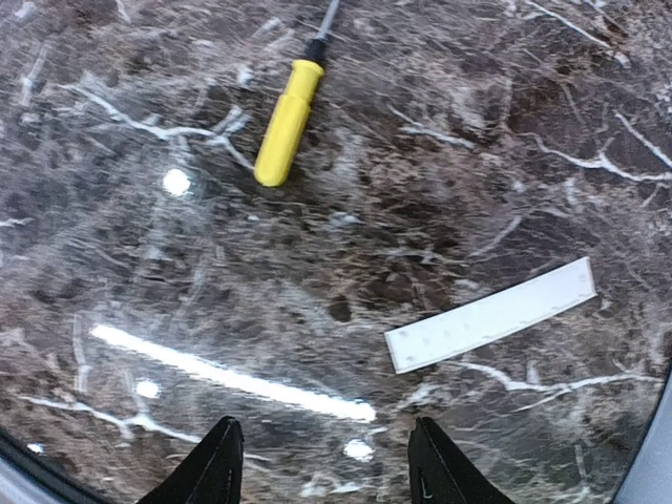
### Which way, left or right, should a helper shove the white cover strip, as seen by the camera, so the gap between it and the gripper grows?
Right.

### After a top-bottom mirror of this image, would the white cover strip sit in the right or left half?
Right.

